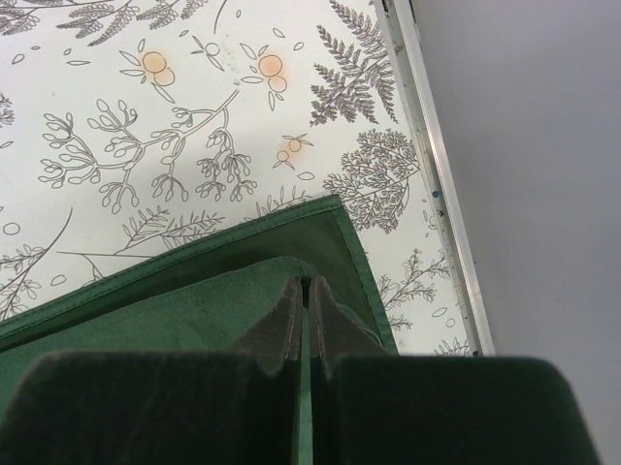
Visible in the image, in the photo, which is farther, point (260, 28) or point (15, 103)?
point (260, 28)

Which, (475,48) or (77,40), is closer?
(77,40)

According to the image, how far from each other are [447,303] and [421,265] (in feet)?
0.106

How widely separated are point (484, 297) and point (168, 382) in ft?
0.933

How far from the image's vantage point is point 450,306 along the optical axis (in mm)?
244

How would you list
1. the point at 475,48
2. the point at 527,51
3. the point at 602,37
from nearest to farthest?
the point at 602,37 < the point at 527,51 < the point at 475,48

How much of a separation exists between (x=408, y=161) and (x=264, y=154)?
8.7 cm

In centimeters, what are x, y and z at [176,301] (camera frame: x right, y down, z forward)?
(-7.0, 3.4, 19.8)

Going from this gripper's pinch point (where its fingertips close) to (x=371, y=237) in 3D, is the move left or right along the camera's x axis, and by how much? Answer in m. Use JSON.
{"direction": "right", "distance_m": 0.037}

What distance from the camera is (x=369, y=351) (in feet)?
0.255

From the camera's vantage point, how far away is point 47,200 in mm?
176

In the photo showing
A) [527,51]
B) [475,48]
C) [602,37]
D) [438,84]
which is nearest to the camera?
[602,37]

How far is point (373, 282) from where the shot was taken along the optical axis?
225 mm

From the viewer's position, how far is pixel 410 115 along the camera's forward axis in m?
0.231

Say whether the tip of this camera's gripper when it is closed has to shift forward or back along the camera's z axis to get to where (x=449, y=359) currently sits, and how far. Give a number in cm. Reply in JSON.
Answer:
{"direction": "back", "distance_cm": 11.5}

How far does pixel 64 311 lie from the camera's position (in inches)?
7.10

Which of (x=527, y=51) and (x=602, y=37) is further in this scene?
(x=527, y=51)

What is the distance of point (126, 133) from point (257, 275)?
0.316 feet

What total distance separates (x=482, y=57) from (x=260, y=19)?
0.421 ft

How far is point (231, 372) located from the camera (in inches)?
1.32

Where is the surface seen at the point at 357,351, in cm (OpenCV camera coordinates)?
(1.0, 2.4, 7.9)

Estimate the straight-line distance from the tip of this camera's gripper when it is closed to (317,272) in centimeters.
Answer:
6.7

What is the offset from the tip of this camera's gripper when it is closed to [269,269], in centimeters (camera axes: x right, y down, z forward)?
(-2.1, -0.1, 5.8)

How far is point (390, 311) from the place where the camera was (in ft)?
0.759

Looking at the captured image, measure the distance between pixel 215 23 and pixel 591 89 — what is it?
0.599ft

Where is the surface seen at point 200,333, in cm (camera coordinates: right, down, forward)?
(-5.9, 5.2, 20.2)

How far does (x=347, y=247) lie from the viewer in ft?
0.718
